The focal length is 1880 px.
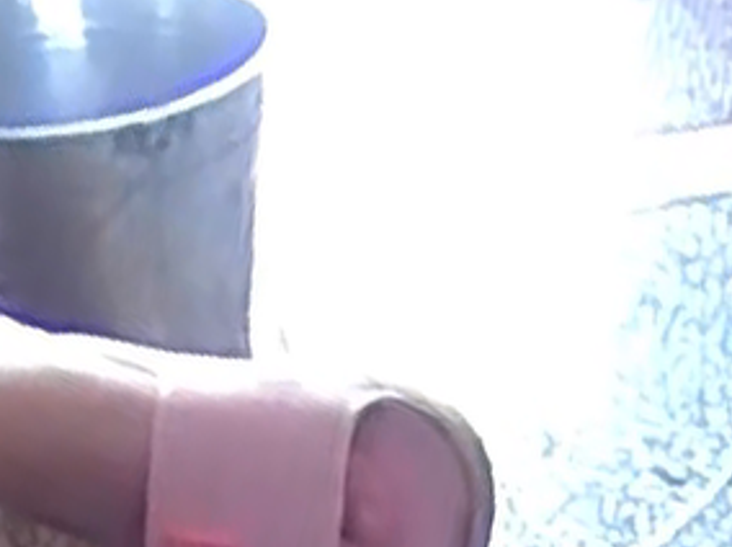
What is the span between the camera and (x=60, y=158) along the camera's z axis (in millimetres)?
1379

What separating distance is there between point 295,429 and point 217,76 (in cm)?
79.0

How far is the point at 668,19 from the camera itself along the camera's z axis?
2349mm

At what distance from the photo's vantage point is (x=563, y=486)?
4.828ft

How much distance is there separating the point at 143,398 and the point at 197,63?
78.0 cm

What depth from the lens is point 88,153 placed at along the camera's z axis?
136.5 centimetres

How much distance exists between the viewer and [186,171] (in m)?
1.402

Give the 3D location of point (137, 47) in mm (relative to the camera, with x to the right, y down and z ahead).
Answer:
(-179, -178, 1490)

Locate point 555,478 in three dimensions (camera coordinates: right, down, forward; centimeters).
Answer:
(14.9, 16.1, 147.4)

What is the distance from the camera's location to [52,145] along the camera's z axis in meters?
1.379

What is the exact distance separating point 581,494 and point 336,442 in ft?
2.661

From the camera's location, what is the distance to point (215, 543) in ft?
2.257

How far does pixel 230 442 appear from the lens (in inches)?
27.28

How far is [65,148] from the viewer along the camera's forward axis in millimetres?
1371

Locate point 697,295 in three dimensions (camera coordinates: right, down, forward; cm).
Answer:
(30.6, 2.0, 172.0)
